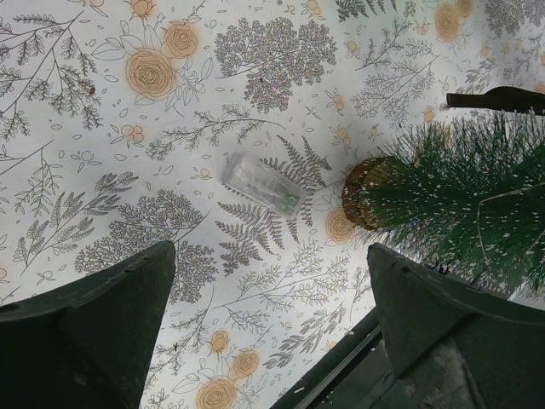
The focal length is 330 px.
left shift needed to align gripper with the tree located at (477, 196)?
No.
What's the remaining forward stroke to the tree located at (477, 196) (cm)?
4.5 centimetres along the approach axis.
